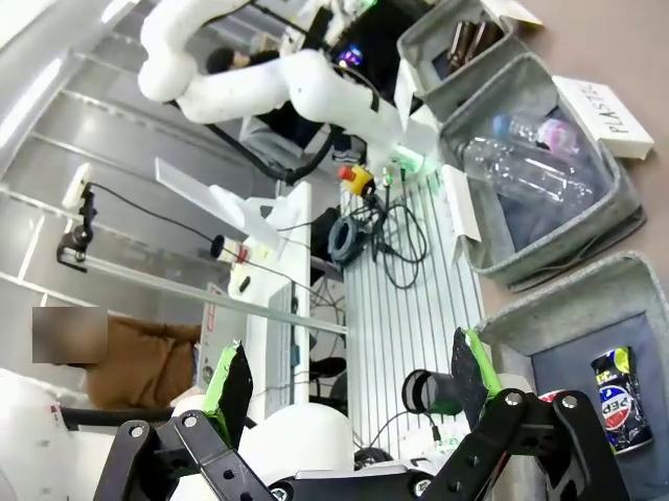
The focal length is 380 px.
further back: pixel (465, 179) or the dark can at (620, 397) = Pixel (465, 179).
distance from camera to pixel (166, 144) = 373.1 centimetres.
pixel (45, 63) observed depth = 267.7 centimetres.
